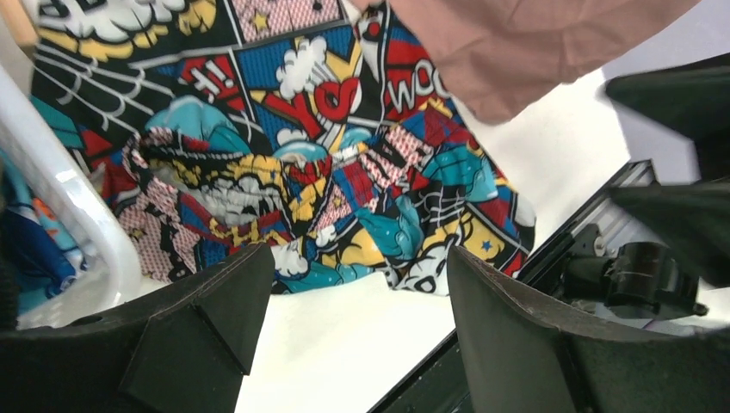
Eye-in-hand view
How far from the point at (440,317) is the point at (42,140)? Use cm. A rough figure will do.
about 37cm
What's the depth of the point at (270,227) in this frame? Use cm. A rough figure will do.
about 28cm
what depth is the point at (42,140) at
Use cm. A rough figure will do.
about 17cm
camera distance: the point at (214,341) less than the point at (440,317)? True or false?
true
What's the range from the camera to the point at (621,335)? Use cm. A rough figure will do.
about 6cm
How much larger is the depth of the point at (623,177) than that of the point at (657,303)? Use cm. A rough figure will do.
about 23cm
